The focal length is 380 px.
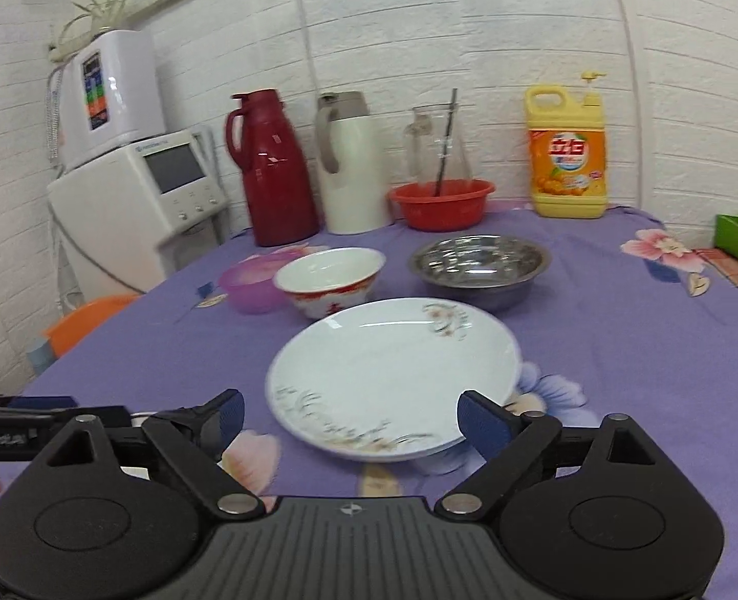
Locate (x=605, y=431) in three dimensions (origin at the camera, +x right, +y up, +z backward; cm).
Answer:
(5.7, -3.2, -7.6)

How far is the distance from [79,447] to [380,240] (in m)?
0.572

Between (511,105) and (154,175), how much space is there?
731 mm

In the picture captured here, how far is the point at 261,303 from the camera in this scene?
425 millimetres

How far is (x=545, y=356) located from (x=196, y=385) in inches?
12.04

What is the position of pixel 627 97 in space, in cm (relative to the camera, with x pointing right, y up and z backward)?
(52.1, 40.2, -55.3)

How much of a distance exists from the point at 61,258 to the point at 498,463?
1208 millimetres

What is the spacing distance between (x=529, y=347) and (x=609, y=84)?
629mm

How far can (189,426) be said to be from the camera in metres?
0.090

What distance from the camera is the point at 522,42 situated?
0.568 m

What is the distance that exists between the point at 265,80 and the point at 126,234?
0.462 m

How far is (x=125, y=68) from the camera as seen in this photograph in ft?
1.930

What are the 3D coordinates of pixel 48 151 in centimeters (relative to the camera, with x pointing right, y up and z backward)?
(-93.7, 44.1, -76.2)

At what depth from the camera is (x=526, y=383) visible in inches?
10.35

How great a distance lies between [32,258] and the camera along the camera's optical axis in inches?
29.70

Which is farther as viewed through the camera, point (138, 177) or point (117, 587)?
point (138, 177)

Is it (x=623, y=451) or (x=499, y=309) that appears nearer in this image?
(x=623, y=451)

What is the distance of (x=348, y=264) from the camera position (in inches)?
17.16

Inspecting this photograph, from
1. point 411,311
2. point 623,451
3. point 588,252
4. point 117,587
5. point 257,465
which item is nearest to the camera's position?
point 117,587

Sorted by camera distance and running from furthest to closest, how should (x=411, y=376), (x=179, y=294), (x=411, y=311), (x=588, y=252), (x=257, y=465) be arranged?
(x=179, y=294) → (x=588, y=252) → (x=411, y=311) → (x=411, y=376) → (x=257, y=465)

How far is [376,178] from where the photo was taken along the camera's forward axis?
652mm

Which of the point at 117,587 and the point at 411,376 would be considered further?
the point at 411,376

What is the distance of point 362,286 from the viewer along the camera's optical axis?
0.361 metres
